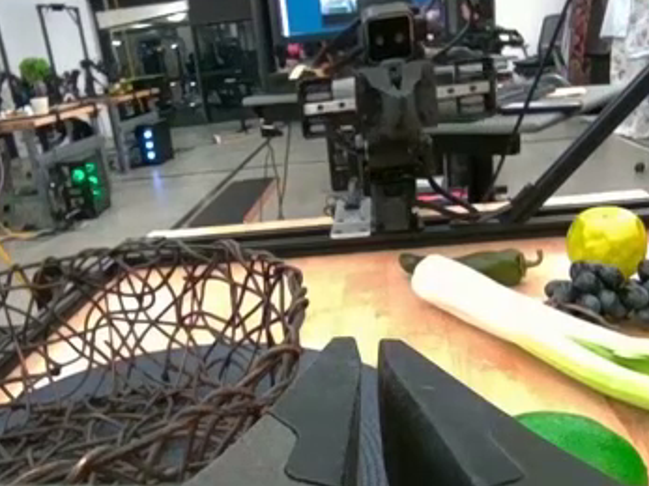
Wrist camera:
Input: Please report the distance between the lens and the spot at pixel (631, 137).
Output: 211 inches
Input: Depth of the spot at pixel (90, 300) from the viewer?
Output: 26 inches
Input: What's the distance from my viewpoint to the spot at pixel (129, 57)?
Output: 223 inches
